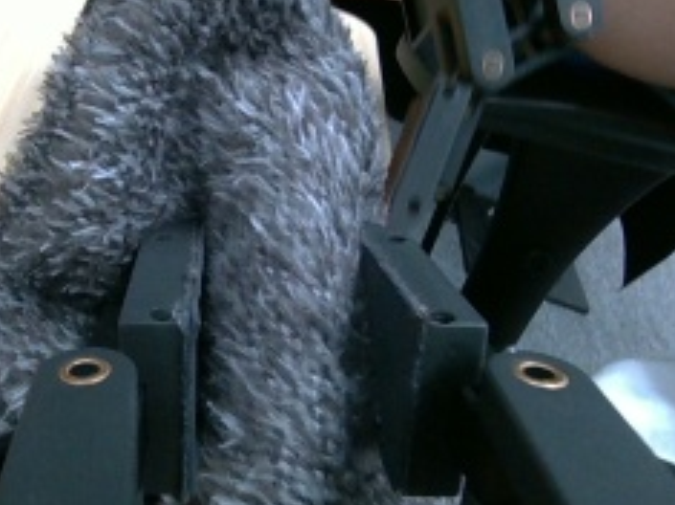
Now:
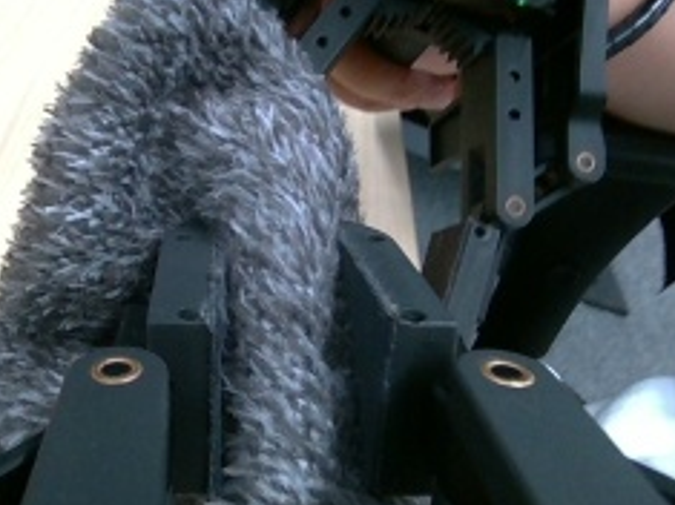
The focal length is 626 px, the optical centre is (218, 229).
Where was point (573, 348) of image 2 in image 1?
[536, 343]
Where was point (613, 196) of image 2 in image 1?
[589, 181]
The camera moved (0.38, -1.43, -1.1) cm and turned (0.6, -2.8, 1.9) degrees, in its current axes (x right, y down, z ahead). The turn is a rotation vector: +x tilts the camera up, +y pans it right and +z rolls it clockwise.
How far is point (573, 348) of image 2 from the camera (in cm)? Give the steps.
In image 1: (536, 343)
Lens distortion: small
With the camera's turn undone = (536, 343) rotated by (-0.6, 2.8, -1.9) degrees = (580, 342)
Parallax in x = 580 − 573 = 7 px, too small to triangulate
Estimated depth ≈ 125.0 cm
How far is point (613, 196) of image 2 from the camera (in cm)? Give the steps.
In image 1: (589, 181)
Lens distortion: small
With the camera's turn undone = (589, 181) rotated by (-0.6, 2.8, -1.9) degrees = (629, 173)
Parallax in y = 173 − 196 = -23 px
Pixels from centre = 173 − 229 = -56 px
Depth = (focal length × move down − pixels from centre × move ahead) ÷ parallax = (626 × (-1.43) − (-56) × (-1.1)) ÷ (-23) = (-895.18 − 61.6) ÷ (-23) = -956.78 ÷ (-23) = 41.6 cm
